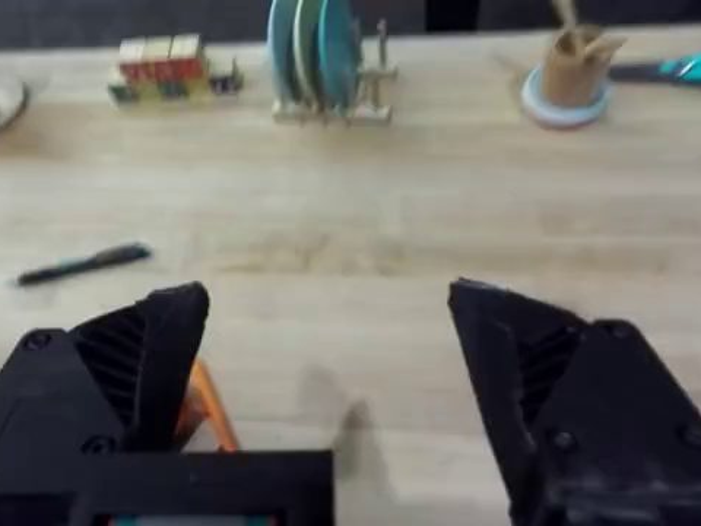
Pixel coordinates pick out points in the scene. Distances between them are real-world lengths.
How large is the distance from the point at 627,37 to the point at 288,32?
1.243 ft

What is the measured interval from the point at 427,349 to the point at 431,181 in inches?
6.80

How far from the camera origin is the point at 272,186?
0.546 m

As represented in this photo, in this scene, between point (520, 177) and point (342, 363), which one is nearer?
point (342, 363)

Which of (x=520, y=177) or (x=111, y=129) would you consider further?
(x=111, y=129)

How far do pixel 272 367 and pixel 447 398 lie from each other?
0.148 m

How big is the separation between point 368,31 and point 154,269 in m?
1.653

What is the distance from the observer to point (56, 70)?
655 mm

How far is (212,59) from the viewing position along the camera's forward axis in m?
0.627

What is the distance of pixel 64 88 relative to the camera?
0.640m

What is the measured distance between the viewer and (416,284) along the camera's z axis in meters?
0.484

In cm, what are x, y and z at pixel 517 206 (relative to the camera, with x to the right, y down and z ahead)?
(15.7, -5.3, 51.2)

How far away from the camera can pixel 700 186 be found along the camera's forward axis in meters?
0.508

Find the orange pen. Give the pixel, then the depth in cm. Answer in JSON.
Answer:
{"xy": [209, 409], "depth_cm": 44.2}

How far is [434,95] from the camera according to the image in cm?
58.5

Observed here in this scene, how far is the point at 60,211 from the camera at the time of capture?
0.553 m

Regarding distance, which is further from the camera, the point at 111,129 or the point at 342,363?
the point at 111,129

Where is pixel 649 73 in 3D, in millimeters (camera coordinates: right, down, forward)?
(307, -195, 563)
